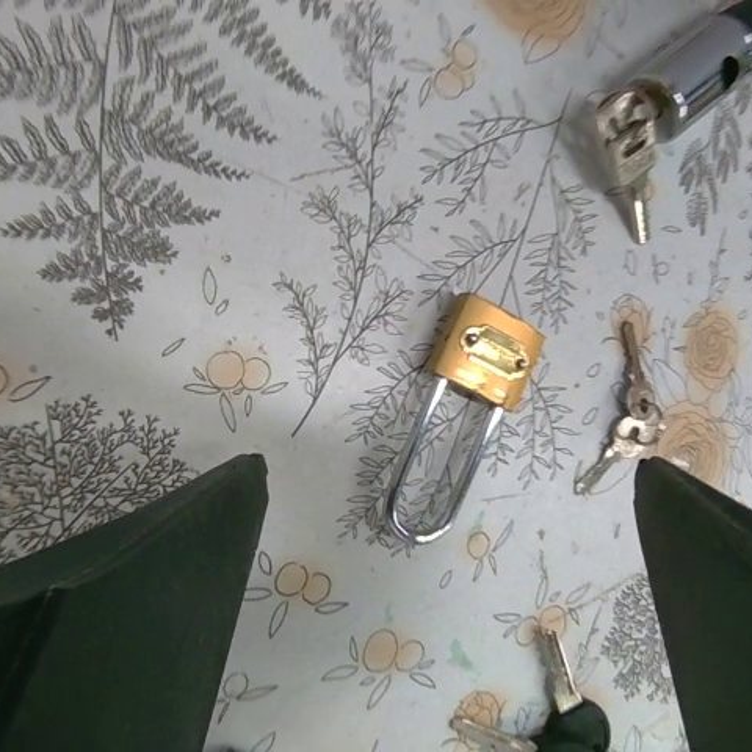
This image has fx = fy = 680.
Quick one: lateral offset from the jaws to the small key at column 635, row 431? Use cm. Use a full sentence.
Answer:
With respect to the gripper tips, the lateral displacement of the small key at column 635, row 431 is 6.3 centimetres to the right.
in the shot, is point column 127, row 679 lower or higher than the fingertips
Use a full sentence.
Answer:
Point column 127, row 679 is lower in the shot.
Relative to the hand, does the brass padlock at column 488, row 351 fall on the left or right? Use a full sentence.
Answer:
The side of the gripper that the brass padlock at column 488, row 351 is on is the right.
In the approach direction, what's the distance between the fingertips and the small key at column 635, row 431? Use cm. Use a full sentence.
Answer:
Only counting the approach direction, the small key at column 635, row 431 is forward of the fingertip plane by 5.7 centimetres.
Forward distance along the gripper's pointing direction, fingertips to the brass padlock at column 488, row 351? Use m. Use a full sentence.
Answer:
The approach depth from the fingertips to the brass padlock at column 488, row 351 is about 0.052 metres.
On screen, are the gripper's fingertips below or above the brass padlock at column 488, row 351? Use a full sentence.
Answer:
The gripper's fingertips appear below the brass padlock at column 488, row 351 in the picture.
